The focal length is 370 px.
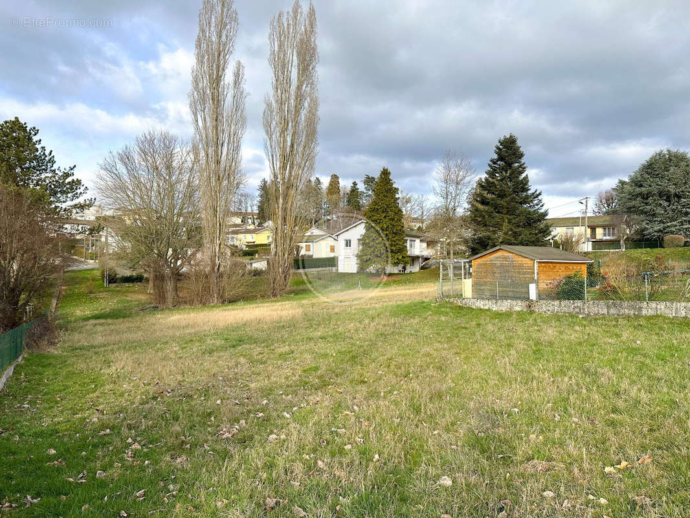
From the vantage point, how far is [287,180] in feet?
102

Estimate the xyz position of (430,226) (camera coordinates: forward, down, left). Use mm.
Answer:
(48031, -4246, -11056)

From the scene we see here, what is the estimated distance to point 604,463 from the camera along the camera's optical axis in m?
4.38

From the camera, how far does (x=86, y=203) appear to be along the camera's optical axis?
31672mm

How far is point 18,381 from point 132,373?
2.73 metres

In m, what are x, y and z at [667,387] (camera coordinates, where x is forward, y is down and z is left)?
(6.54, 2.27, -5.69)

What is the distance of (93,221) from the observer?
115ft

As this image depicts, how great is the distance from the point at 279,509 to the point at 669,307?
14383mm

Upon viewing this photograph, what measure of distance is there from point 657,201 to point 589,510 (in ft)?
168

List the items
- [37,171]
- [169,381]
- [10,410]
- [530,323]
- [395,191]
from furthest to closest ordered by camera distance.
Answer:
[395,191], [37,171], [530,323], [169,381], [10,410]

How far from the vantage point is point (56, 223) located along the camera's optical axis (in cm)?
1739

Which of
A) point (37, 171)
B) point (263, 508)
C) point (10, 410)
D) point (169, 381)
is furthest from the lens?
point (37, 171)

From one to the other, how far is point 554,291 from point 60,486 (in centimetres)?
1740

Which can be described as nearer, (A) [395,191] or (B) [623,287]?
(B) [623,287]

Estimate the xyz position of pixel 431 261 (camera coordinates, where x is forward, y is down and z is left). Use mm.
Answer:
(52344, 412, -12232)

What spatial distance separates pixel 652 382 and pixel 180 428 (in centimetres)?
845

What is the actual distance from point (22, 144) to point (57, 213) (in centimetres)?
1094

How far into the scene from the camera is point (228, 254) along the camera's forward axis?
99.5 ft

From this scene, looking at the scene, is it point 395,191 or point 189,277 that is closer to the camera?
point 189,277

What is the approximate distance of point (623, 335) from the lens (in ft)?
35.0

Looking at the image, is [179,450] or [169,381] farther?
[169,381]

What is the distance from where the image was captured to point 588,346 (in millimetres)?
9953

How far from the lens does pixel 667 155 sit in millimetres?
42750
